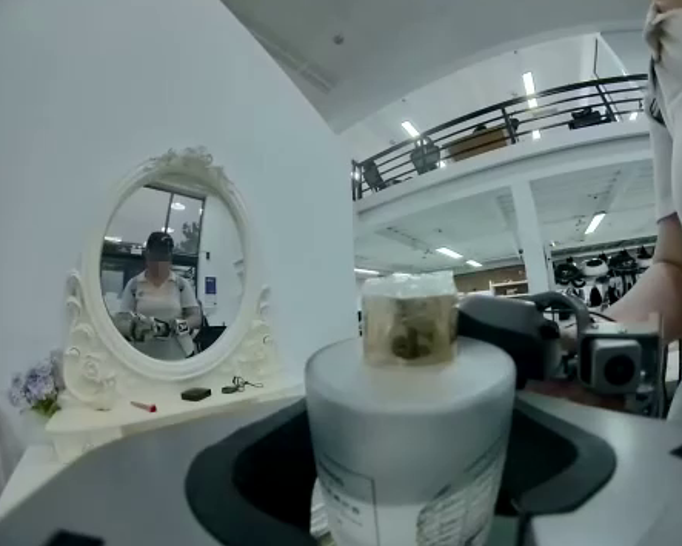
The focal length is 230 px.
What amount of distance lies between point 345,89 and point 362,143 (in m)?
1.361

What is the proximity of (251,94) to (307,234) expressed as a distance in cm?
66.9

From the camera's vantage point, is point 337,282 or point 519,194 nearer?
point 337,282

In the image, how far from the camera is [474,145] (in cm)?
265.0

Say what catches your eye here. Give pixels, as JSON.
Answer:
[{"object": "clear cap", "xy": [405, 322]}, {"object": "tabletop", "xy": [168, 409]}, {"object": "oval mirror", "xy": [163, 269]}]

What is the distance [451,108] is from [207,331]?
5491 millimetres

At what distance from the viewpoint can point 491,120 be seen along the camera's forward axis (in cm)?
248.2

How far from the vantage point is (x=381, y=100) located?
4.115m

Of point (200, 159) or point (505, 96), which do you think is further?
point (505, 96)

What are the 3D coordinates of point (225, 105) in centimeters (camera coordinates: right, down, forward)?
(-47.8, -63.6, 78.6)

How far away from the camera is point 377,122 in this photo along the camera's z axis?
4.719 m

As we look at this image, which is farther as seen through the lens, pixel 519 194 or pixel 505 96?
pixel 505 96

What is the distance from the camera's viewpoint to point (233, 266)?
81.1cm

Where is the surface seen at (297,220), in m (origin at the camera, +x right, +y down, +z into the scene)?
(-0.188, -0.222, 1.006)

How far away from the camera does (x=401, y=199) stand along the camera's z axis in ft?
10.543

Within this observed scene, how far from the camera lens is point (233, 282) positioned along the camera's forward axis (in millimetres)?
805

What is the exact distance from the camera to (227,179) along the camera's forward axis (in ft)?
2.501

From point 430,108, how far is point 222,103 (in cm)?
490.4
